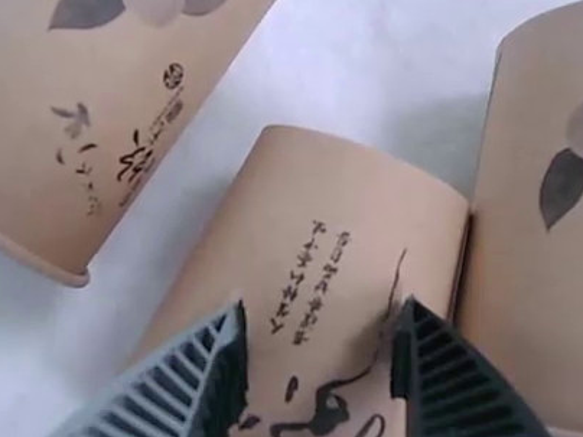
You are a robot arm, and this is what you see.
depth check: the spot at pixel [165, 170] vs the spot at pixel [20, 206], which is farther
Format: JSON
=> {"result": "spot at pixel [165, 170]"}
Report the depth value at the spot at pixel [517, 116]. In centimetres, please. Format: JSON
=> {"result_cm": 12.9}
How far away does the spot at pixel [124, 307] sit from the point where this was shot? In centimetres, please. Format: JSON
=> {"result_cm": 16.1}
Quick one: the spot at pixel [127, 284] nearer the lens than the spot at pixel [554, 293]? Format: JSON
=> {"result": false}
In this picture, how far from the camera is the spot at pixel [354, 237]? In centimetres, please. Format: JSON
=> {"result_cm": 11.5}
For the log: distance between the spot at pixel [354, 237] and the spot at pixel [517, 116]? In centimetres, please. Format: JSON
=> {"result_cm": 4.2}
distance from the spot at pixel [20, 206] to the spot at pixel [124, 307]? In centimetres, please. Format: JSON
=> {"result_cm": 6.0}
